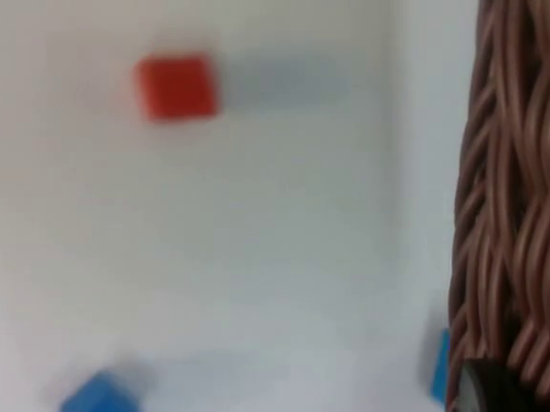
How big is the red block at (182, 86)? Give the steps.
Physical size ≈ 3.5 cm
Edges: (140, 89), (216, 84)
Apparent size = √((216 − 140)² + (89 − 84)²) = 76 px
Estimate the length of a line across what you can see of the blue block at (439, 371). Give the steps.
Physical size ≈ 4.7 cm
Edges: (437, 400), (443, 331)
Apparent size = √((443 − 437)² + (400 − 331)²) = 69 px
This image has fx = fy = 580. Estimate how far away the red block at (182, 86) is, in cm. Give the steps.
Distance from the camera = focal length × physical size ÷ apparent size = 580 × 3.5 ÷ 76 = 26.7 cm
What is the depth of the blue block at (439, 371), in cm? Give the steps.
Distance from the camera = focal length × physical size ÷ apparent size = 580 × 4.7 ÷ 69 = 39.5 cm
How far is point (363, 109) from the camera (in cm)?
33.3
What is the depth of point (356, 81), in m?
0.33
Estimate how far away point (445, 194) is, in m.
0.36
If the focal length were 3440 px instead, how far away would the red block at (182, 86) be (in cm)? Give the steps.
Distance from the camera = focal length × physical size ÷ apparent size = 3440 × 3.5 ÷ 76 = 158.4 cm
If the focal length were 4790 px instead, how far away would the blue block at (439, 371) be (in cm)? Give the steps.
Distance from the camera = focal length × physical size ÷ apparent size = 4790 × 4.7 ÷ 69 = 326.3 cm
